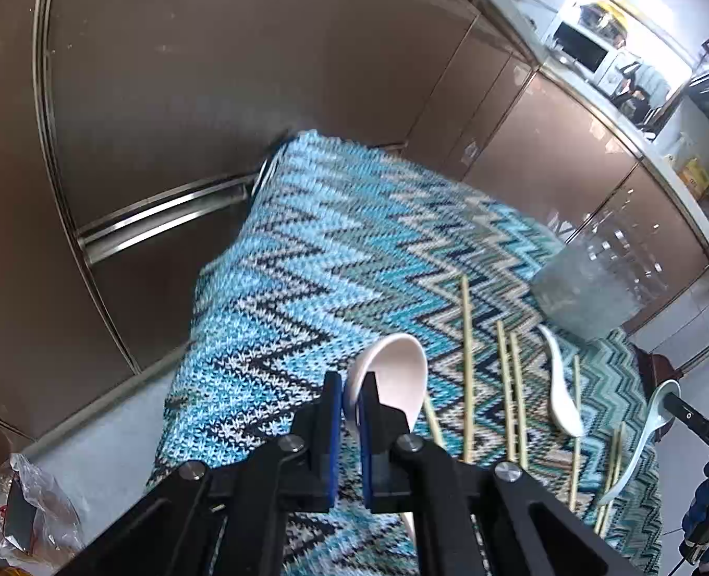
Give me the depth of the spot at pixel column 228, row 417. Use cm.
15.6 cm
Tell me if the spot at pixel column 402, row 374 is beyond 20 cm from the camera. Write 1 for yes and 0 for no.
0
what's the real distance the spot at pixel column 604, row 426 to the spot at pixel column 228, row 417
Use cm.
38.0 cm
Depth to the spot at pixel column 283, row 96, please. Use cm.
29.2 cm
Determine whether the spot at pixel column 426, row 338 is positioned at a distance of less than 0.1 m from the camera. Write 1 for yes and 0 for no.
0
